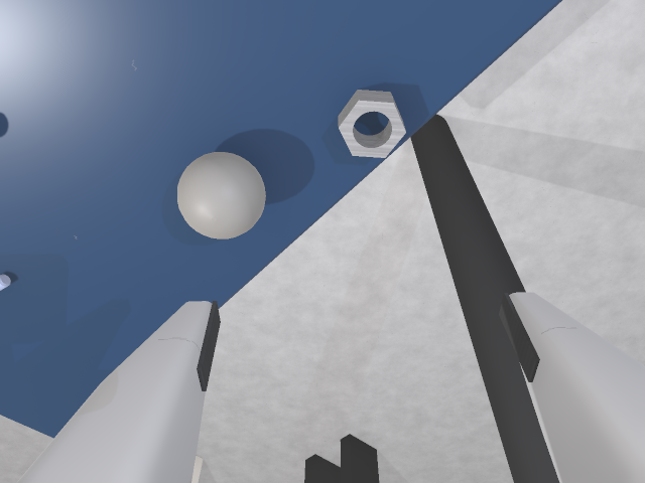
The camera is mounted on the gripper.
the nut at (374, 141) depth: 23.3 centimeters
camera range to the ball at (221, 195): 21.6 centimeters
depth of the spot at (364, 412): 182.2 centimeters
